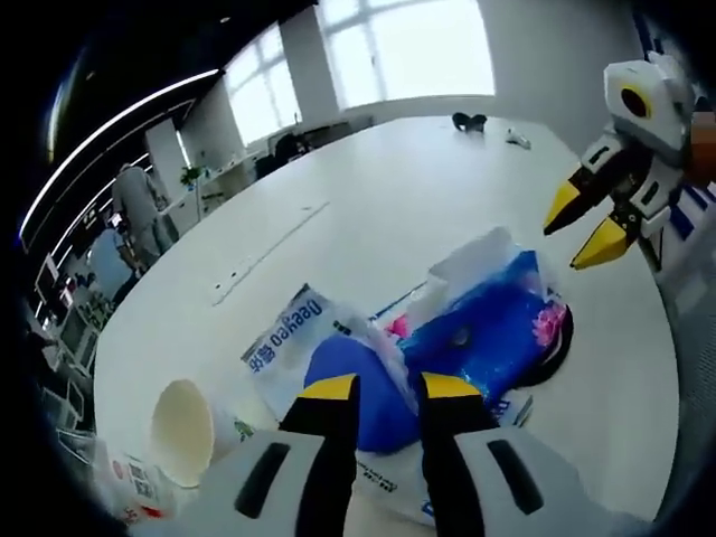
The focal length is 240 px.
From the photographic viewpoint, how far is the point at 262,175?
224.1cm

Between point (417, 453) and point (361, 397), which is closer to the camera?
point (417, 453)

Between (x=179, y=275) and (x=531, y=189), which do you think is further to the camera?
(x=179, y=275)

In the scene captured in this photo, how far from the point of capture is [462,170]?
0.454 metres

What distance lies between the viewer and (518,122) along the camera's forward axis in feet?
3.300

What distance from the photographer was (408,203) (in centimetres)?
37.6

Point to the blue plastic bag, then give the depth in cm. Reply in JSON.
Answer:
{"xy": [492, 330], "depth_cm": 14.8}

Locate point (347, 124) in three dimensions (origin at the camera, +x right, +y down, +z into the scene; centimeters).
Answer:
(-33.8, -153.7, 204.0)

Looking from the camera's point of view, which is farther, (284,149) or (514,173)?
(284,149)

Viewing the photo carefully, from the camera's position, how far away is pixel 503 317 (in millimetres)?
152

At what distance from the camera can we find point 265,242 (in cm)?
38.4

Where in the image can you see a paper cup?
[182, 431]

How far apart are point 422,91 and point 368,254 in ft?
7.655

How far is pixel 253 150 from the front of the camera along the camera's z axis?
10.169ft

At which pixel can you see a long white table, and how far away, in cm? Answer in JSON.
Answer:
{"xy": [426, 190], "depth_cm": 40.0}

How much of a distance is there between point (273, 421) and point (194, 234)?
2.395 feet

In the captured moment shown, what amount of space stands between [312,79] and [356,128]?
0.998m

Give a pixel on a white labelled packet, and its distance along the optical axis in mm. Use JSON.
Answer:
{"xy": [293, 336], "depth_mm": 198}

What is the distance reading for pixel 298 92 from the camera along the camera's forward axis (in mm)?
2212

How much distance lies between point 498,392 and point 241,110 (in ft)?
15.259

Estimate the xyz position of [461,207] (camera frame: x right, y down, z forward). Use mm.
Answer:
(122, -104, 334)
